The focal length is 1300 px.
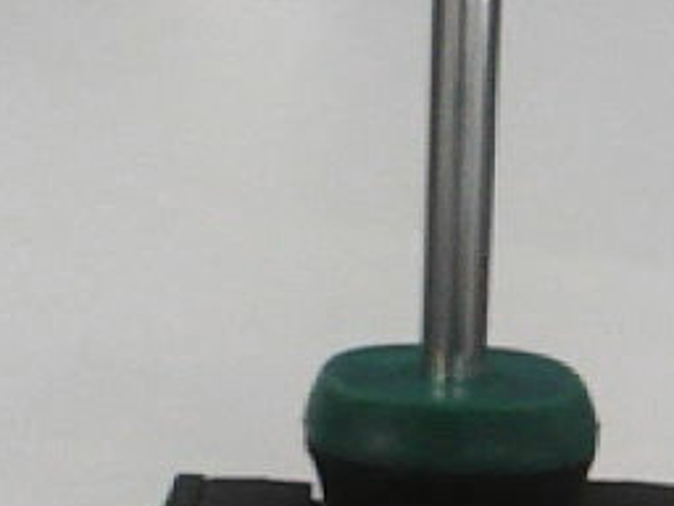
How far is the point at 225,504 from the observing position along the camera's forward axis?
116mm

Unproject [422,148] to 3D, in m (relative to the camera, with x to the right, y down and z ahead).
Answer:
(0.047, -0.058, 0.715)

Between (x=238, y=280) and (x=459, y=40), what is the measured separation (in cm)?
56.5

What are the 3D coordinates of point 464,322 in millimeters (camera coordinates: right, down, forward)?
(11, 6, 113)

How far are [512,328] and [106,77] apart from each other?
33.2 cm

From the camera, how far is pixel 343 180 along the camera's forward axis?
2.397 ft

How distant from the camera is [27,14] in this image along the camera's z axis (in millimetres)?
884

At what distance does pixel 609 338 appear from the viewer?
2.029ft

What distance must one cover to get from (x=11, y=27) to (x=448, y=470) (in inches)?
32.22

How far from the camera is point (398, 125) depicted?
30.16 inches

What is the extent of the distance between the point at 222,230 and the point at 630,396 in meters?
0.239

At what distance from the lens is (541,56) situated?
2.664 ft

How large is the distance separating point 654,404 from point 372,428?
0.501m

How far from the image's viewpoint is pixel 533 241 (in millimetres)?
678

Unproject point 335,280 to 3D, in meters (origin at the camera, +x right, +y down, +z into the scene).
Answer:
(-0.001, 0.014, 0.667)

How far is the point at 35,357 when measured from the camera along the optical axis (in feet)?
2.094

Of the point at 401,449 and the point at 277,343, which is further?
the point at 277,343

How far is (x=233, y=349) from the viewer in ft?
2.078

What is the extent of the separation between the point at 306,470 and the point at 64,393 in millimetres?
143
